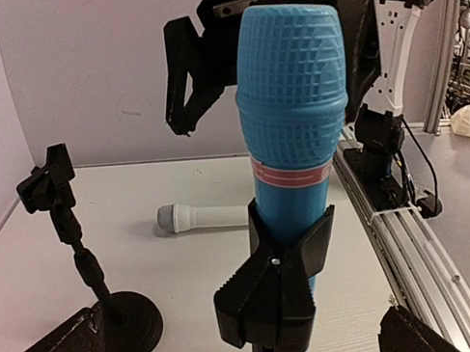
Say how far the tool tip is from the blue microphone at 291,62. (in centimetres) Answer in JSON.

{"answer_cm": 8.9}

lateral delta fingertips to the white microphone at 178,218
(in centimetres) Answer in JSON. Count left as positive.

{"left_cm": 10.5}

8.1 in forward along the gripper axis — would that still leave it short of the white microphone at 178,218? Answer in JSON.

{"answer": true}

